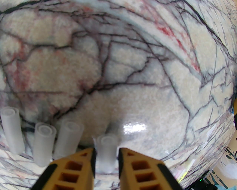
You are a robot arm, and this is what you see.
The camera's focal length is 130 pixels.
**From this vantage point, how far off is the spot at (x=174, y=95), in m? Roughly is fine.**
0.10 meters

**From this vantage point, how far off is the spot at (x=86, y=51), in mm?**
70 millimeters

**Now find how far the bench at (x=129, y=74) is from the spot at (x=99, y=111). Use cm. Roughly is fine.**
3 centimeters

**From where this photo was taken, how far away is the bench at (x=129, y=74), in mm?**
81 millimeters

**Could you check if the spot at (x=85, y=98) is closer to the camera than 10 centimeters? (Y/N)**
Y

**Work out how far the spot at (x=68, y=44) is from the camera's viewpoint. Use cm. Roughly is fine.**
7 centimeters

